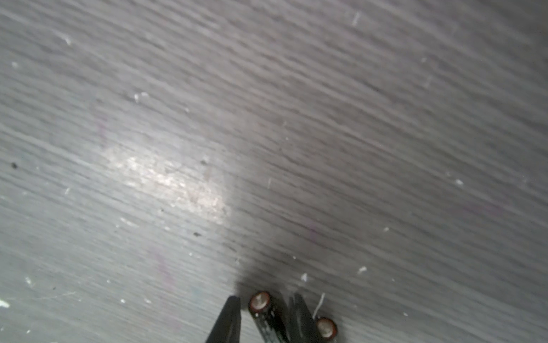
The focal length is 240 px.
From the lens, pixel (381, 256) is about 0.087 m away.
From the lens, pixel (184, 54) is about 0.068 m away.
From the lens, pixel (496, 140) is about 0.071 m away.
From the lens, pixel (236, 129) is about 0.075 m away.
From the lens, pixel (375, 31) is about 0.064 m away.
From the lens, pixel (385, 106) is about 0.070 m away.
